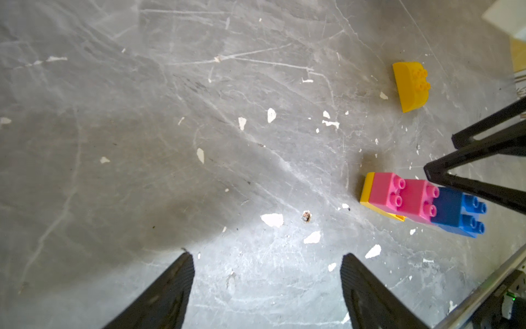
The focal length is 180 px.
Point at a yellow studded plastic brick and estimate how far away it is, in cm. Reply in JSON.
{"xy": [413, 86], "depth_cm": 23.3}
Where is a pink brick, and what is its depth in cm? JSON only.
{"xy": [386, 198], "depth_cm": 17.6}
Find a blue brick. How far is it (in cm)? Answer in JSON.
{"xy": [459, 207], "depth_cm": 14.9}
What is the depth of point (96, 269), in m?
0.114
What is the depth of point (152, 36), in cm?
13.5
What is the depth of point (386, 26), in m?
0.250
